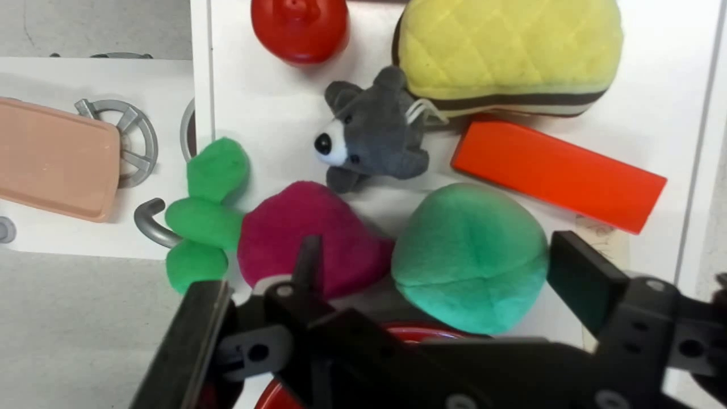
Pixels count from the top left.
Prompt: Based on this photo, what's the distance between the red block @ (559, 173) and the gray plush animal @ (378, 133)?
(a) 93 millimetres
(b) 143 millimetres
Response: a

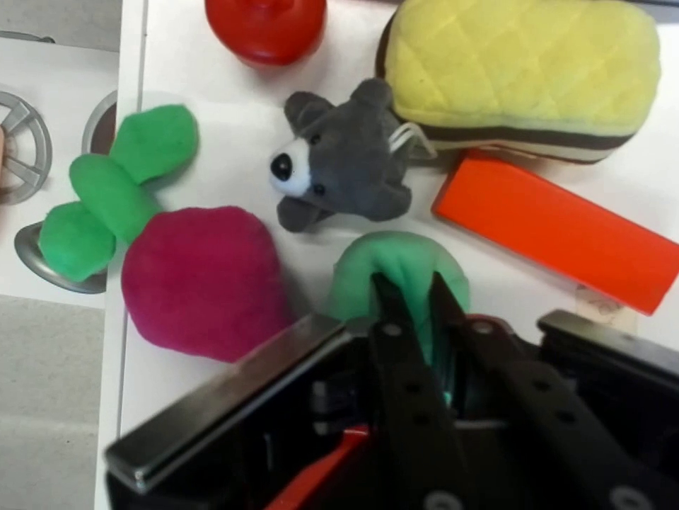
Prompt: Based on this photo, what's the distance between the magenta plush @ (209, 284) and the grey bear @ (350, 159)?
(a) 44 millimetres
(b) 67 millimetres
Response: b

